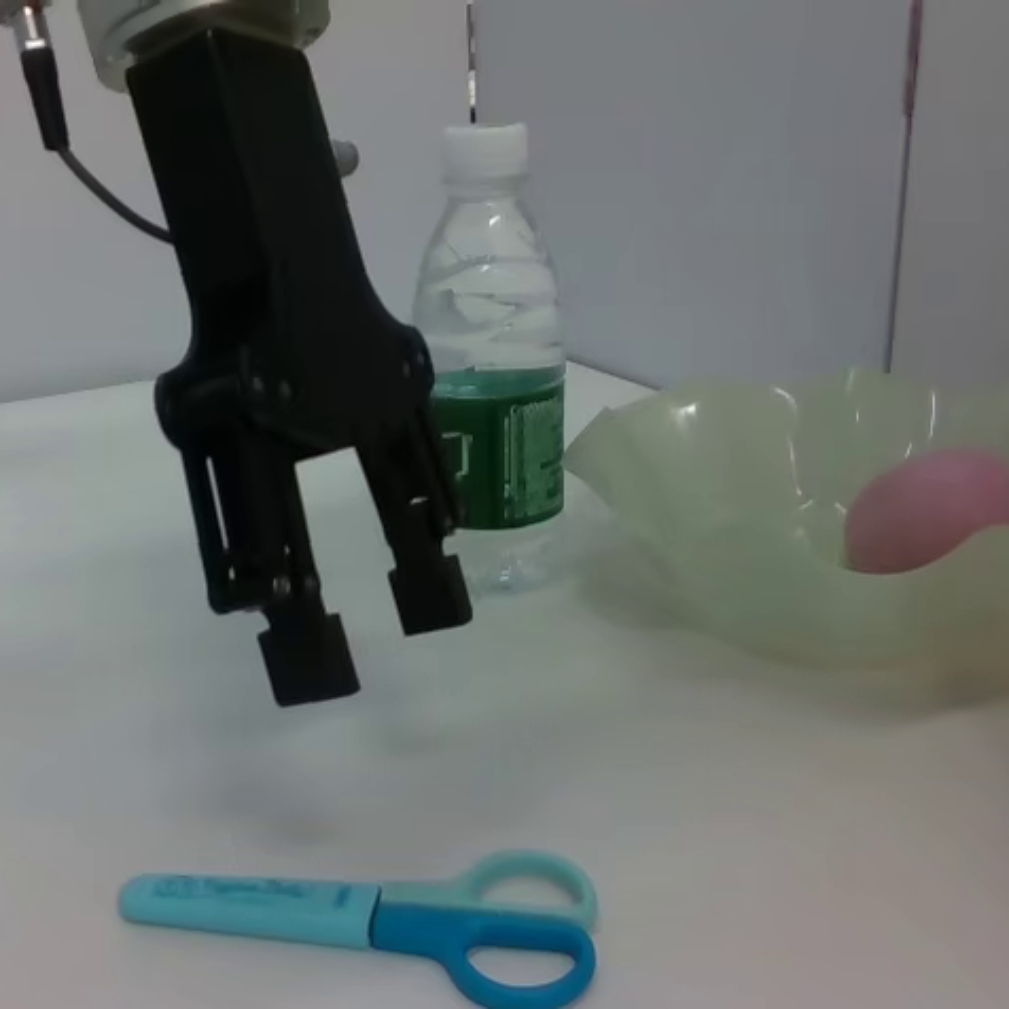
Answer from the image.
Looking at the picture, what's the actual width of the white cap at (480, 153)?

A gripper closing on the white cap at (480, 153) needs an opening of about 0.7 inches.

